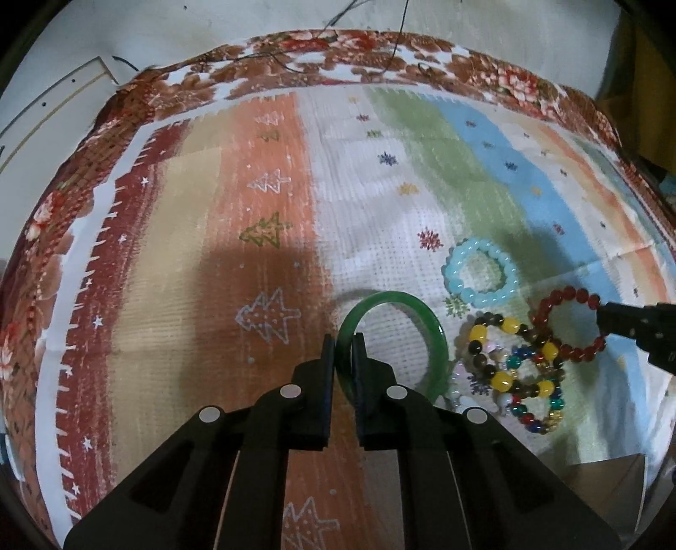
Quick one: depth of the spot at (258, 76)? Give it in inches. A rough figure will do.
approximately 16 inches
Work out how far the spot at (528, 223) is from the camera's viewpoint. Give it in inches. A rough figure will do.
approximately 9 inches
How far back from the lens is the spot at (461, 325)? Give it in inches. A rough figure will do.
approximately 7 inches
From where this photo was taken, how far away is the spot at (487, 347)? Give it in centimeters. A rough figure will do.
approximately 15 centimeters
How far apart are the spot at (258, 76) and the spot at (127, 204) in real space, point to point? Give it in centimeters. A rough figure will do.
approximately 40 centimeters
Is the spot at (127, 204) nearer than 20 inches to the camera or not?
yes
